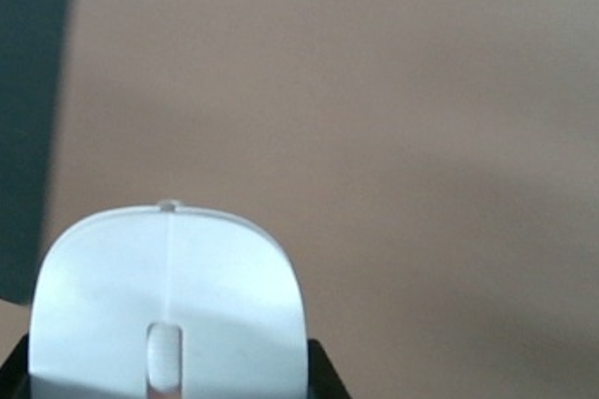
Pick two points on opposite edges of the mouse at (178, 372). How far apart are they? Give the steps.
Actual span: about 5.3 cm
Edges: (30, 372), (307, 372)
Span in pixels = 307 - 30 = 277 px
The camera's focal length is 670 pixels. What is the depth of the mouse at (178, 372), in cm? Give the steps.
Distance from the camera = focal length * actual span / span in pixels = 670 * 5.3 / 277 = 12.8 cm
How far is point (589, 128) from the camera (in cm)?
28.1
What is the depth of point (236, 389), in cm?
12.5
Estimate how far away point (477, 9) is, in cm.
28.0
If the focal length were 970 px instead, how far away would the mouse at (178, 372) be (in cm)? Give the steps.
Distance from the camera = focal length * actual span / span in pixels = 970 * 5.3 / 277 = 18.6 cm
